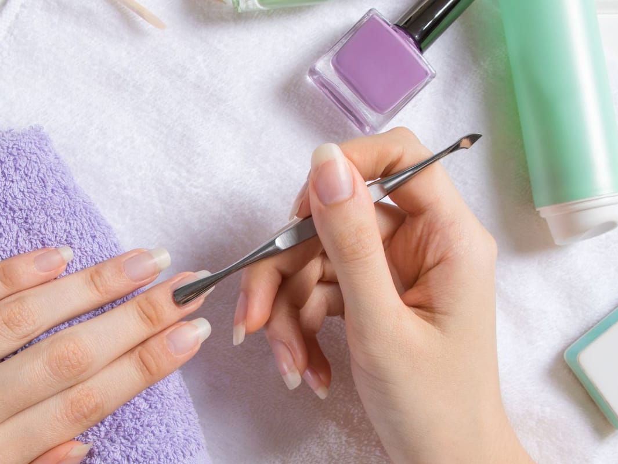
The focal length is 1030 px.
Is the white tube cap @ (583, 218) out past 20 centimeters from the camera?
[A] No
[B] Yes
B
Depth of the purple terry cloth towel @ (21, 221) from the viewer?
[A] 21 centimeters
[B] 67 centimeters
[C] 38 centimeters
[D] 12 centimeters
C
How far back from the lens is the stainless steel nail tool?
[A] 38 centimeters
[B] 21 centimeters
A
